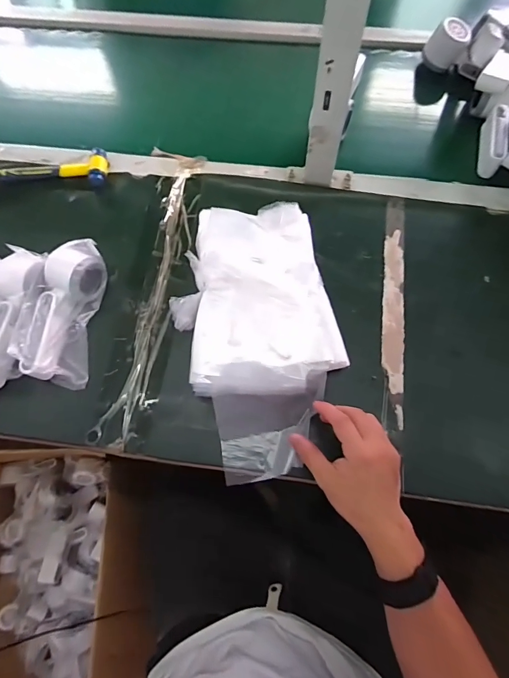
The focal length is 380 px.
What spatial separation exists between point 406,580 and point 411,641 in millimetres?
60

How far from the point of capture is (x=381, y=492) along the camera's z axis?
1.259ft

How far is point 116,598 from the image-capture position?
639 mm

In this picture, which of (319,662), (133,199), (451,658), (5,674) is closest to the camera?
(451,658)

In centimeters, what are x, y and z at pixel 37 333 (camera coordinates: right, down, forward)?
(-25.6, -0.7, 45.0)

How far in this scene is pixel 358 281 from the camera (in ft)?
1.702

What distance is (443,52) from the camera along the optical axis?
0.624 m

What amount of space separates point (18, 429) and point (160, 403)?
185 mm

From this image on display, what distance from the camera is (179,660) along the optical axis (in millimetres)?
493

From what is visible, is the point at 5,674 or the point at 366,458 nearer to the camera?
the point at 366,458

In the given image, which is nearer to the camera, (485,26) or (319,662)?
(319,662)

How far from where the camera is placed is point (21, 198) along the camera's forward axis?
573 mm

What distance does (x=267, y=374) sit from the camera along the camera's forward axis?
0.430 m

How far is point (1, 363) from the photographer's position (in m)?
0.455

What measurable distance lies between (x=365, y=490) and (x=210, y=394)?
0.626ft

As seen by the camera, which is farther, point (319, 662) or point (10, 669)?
point (10, 669)

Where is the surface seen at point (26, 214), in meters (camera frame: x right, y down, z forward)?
(-0.339, -0.186, 0.568)

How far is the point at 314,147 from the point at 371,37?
36.4cm

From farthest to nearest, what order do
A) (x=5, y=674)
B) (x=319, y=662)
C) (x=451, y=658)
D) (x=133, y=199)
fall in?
(x=5, y=674), (x=133, y=199), (x=319, y=662), (x=451, y=658)

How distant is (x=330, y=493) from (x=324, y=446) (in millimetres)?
57

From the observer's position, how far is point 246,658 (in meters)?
0.444

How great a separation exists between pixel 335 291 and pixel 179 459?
0.294m

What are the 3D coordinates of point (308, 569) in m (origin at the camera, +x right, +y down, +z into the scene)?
(0.078, 0.332, 0.551)
